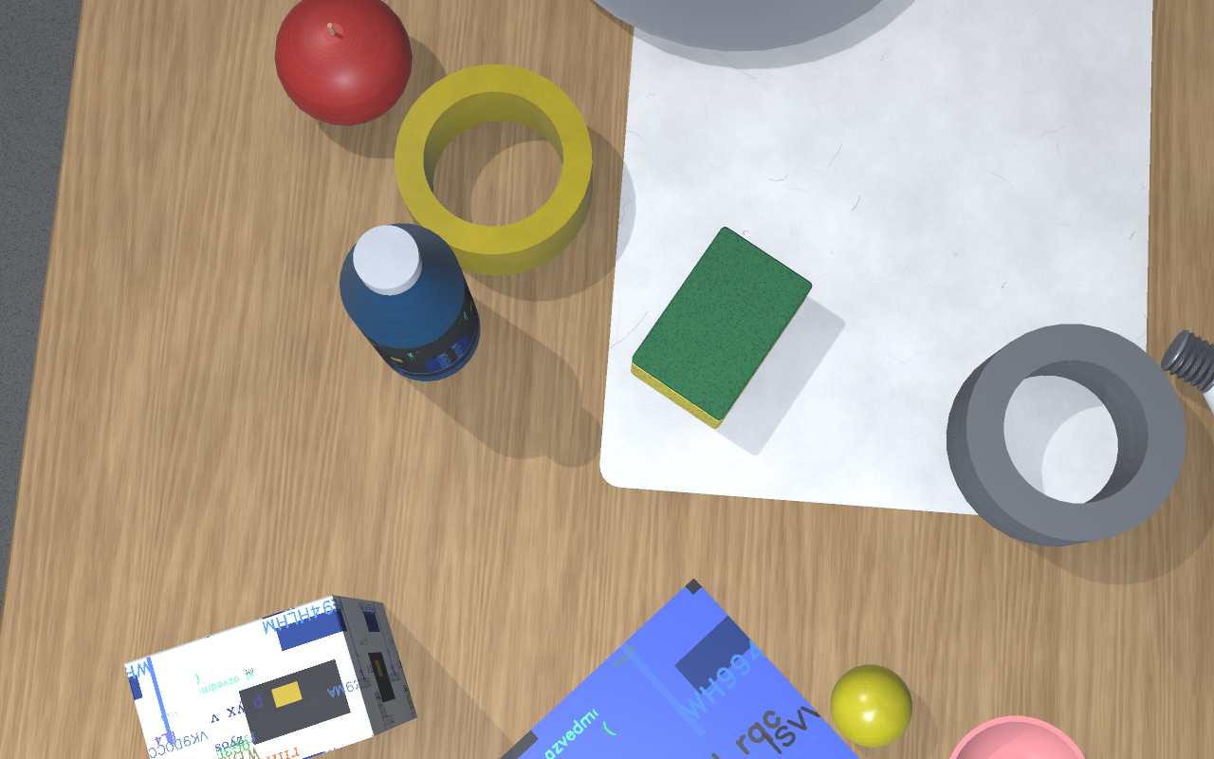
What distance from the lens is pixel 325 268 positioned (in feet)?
2.828

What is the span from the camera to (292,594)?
0.831m

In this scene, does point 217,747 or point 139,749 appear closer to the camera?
point 217,747

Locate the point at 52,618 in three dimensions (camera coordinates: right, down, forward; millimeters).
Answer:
(-302, 130, 829)

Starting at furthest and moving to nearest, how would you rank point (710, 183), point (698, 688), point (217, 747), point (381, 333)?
point (710, 183) > point (698, 688) > point (381, 333) > point (217, 747)

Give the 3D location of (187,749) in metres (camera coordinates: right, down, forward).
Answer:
(-0.183, 0.162, 0.663)

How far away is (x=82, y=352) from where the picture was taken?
85.4 centimetres

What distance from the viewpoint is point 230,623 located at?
829mm

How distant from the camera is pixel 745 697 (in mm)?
813

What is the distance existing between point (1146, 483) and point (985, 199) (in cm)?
18.6

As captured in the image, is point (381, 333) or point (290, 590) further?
point (290, 590)

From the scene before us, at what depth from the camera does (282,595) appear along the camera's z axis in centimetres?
83.1

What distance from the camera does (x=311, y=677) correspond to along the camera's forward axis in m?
0.668

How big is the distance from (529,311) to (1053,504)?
0.991ft

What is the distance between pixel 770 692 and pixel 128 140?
0.478 meters

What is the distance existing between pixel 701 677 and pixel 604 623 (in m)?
0.060

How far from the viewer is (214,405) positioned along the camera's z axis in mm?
849
